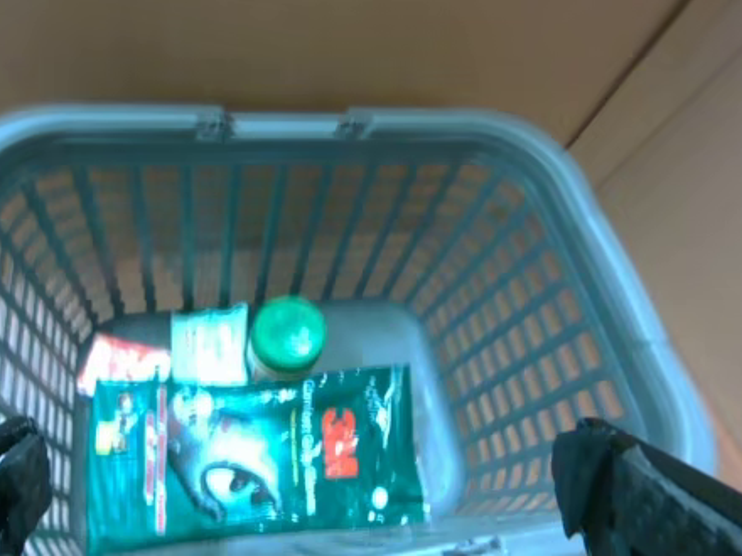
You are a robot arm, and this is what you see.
| the red packet at (123,361) side relative to gripper (left/right) | left |
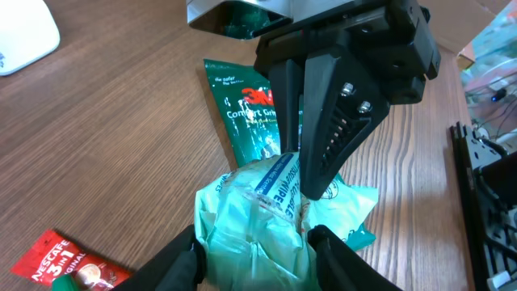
| the red sachet at (54,259) side relative to gripper (left/right) | left |
